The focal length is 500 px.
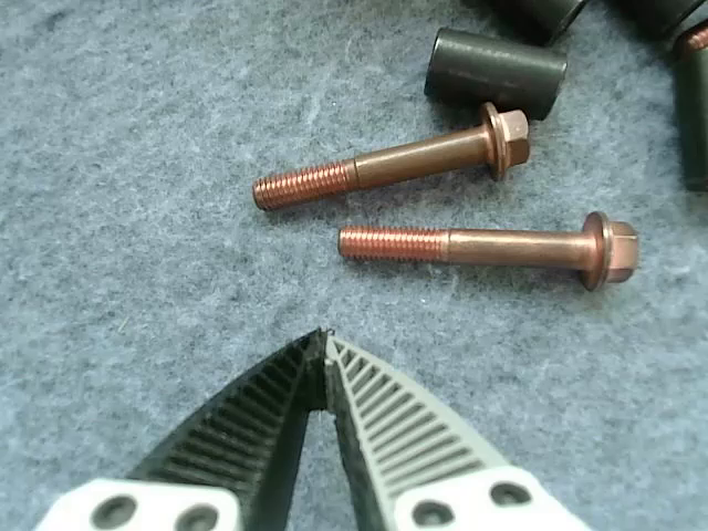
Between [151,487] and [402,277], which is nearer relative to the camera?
[151,487]

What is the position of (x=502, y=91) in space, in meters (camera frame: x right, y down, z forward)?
(0.039, -0.045, 0.131)

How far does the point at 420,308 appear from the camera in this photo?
13.7 cm

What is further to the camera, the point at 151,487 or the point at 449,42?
the point at 449,42

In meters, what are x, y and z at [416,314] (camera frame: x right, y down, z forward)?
(0.017, 0.014, 0.137)

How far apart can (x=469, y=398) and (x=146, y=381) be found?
9.0 cm

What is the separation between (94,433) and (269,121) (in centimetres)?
10.2

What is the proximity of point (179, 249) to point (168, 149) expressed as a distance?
0.030 m

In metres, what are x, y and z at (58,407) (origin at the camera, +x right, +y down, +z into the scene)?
(-0.084, 0.041, 0.143)

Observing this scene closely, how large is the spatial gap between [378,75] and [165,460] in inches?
4.52

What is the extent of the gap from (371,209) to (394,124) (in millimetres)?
26

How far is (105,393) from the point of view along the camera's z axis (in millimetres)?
142

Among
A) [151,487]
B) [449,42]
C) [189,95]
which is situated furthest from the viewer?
[189,95]

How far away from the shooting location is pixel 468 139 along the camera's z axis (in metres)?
0.131

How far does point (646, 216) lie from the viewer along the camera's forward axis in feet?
0.444

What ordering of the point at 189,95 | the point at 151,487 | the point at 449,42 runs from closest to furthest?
the point at 151,487 → the point at 449,42 → the point at 189,95

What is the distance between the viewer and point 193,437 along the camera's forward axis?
8.7 cm

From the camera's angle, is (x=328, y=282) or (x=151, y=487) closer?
(x=151, y=487)

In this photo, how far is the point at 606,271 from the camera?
12.1cm

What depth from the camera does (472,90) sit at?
0.434 ft

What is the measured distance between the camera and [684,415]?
12.8 cm

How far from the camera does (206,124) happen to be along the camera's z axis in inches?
5.86

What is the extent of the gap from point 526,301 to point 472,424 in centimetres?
3.6
